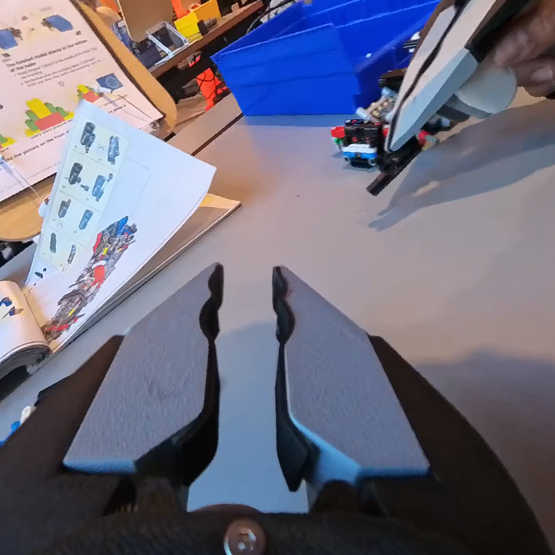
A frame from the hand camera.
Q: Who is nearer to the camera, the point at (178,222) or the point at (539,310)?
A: The point at (539,310).
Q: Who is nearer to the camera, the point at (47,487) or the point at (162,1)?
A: The point at (47,487).
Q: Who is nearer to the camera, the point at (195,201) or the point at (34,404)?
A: The point at (34,404).
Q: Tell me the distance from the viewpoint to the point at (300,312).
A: 103 mm.
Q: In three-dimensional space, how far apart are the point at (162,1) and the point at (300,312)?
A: 2294 mm.
